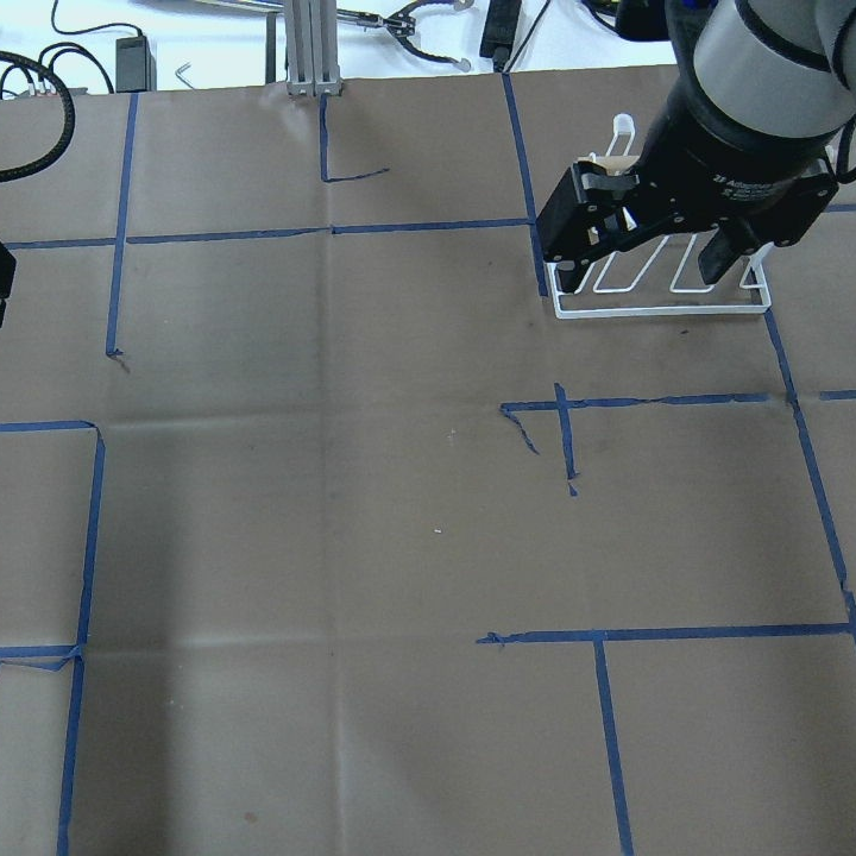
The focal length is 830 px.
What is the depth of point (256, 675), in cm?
77.8
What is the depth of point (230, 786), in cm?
74.1
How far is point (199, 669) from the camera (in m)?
0.78
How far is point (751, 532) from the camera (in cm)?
80.8
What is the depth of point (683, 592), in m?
0.79
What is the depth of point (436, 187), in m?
1.00
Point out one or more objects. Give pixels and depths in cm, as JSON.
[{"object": "aluminium frame post", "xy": [310, 26], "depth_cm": 97.5}, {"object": "black power adapter", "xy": [137, 68], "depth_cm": 119.4}]
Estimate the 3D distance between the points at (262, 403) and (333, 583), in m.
0.21
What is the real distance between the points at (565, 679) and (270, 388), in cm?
41.4
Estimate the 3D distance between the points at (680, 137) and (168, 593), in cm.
60.5
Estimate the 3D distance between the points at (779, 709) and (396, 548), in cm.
36.7
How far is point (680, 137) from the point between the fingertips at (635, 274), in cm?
15.4
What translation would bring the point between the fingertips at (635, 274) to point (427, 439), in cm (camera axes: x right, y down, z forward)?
-8.8, 11.1, 33.1
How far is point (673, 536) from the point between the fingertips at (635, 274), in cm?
36.9
